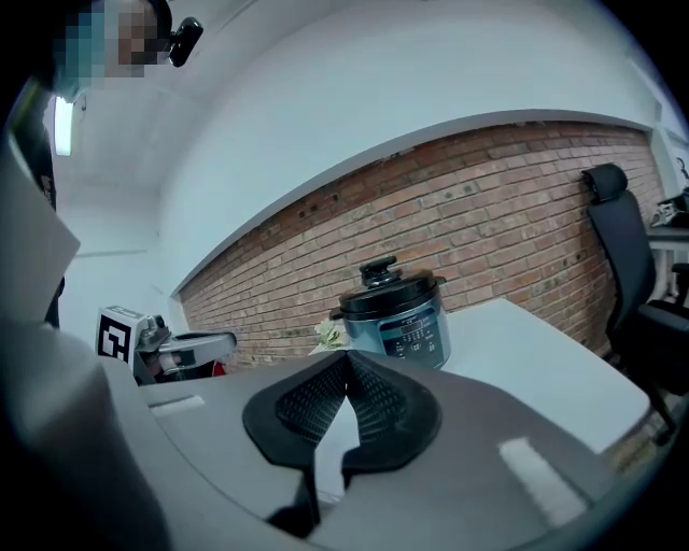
Camera-wise, the spot at pixel 243,173 or the cooker located at 396,312, which is closer? Answer: The cooker located at 396,312.
distance camera the spot at pixel 353,273
Give it in cm. Answer: Roughly 71.2 cm.
How far is the cooker located at 396,312 to the spot at pixel 455,292? Give it in cm. Answer: Roughly 44.9 cm.
